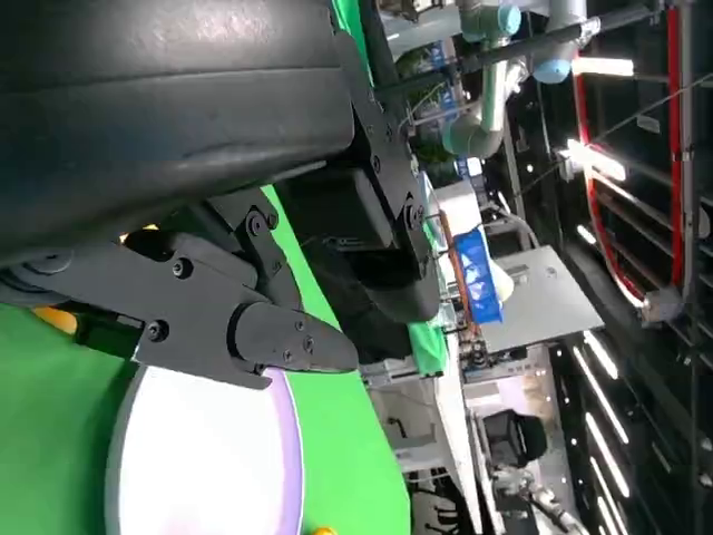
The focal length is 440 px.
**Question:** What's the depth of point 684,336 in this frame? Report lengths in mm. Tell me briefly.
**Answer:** Point 684,336 lies at roughly 4022 millimeters from the camera.

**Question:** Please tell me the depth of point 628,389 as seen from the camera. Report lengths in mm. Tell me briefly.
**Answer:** In camera coordinates, point 628,389 has a depth of 4870 millimeters.

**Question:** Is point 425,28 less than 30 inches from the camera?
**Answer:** no

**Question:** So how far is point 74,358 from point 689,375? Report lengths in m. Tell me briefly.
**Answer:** Point 74,358 and point 689,375 are 5.178 meters apart.

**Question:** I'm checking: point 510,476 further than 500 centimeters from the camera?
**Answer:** no

